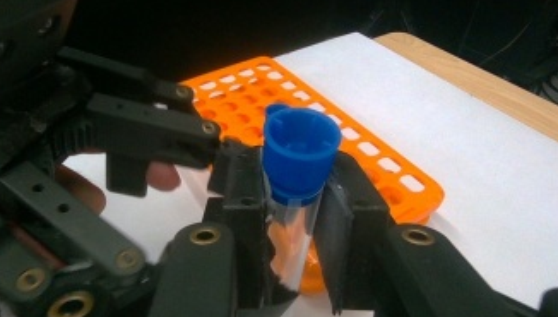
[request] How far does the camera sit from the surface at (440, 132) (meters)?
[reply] 0.396 meters
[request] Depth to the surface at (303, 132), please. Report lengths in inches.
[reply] 2.9 inches
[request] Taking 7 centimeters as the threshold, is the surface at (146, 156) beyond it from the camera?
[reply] yes
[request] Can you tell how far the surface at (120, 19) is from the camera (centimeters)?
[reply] 91.4 centimeters
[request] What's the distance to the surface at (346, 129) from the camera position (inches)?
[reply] 13.4 inches
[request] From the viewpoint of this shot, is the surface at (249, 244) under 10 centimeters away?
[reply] yes
